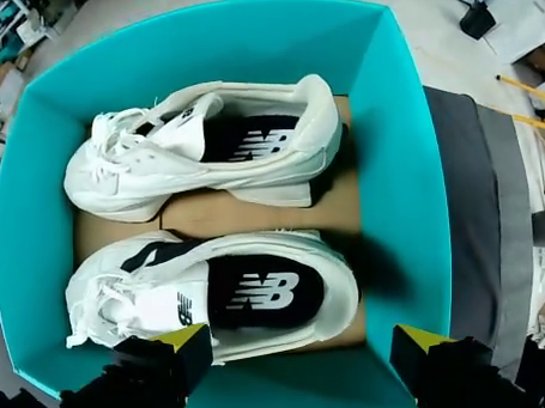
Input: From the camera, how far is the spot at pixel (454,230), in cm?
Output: 23.9
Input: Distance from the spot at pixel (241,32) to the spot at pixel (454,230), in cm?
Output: 30.3
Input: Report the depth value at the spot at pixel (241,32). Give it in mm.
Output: 175
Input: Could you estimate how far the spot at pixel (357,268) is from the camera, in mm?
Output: 235
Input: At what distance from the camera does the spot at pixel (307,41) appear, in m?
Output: 0.185
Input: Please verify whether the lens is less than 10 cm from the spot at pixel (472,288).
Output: No.
